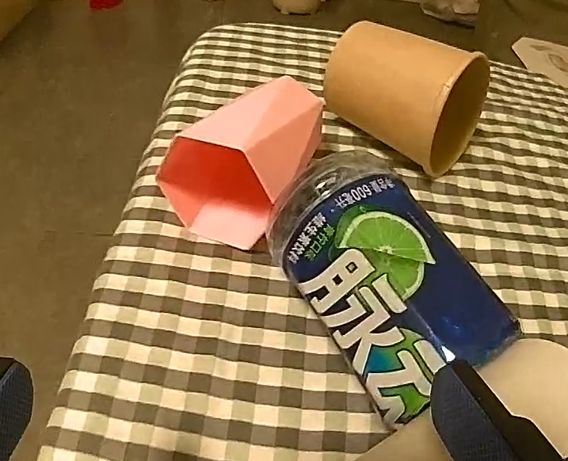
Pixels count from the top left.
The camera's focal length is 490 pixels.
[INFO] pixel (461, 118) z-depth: 33 cm
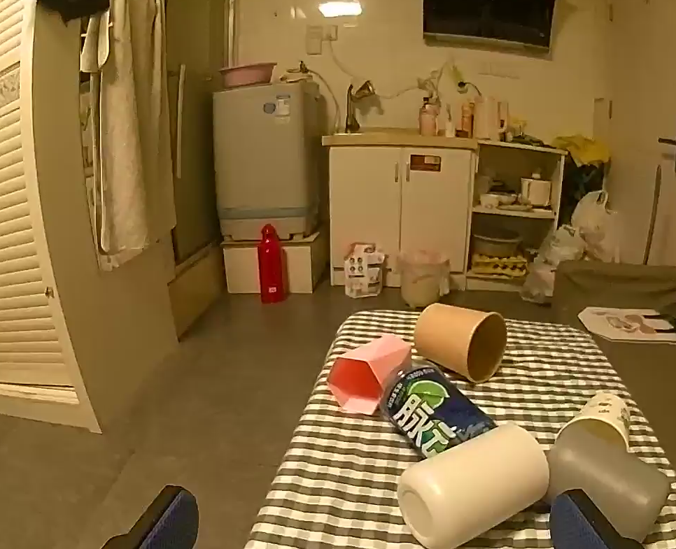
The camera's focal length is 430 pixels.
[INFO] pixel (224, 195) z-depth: 212 cm
